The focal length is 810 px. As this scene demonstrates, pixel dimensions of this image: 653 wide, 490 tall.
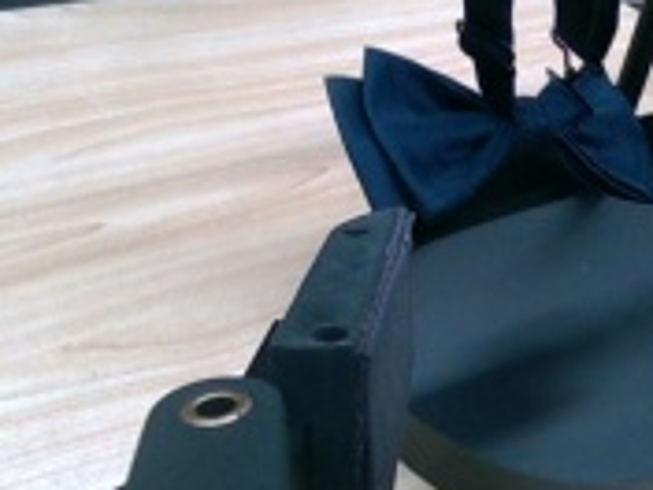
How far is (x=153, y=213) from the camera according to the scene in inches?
13.95

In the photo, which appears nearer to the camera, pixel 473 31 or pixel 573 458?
pixel 473 31

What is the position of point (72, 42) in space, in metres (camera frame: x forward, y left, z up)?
(0.440, 0.127, 0.104)

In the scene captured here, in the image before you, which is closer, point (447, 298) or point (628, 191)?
point (628, 191)

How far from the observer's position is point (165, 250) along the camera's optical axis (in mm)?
340

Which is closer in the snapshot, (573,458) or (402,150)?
(402,150)

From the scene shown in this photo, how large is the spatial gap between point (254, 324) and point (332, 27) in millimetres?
216

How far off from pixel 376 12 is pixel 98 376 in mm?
277

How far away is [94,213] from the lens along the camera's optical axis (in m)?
0.35

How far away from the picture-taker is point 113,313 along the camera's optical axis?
1.038 ft

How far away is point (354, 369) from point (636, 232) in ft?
1.00

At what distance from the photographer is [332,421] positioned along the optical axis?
0.08m

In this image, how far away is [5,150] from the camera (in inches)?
14.90

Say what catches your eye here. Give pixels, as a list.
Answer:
- dark bow tie (491, 135)

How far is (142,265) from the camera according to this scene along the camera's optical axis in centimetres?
33.3

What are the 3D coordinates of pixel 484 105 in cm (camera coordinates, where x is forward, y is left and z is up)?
(23.5, -4.7, 4.1)

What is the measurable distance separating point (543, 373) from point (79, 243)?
0.19 metres

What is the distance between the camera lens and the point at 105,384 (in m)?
0.29
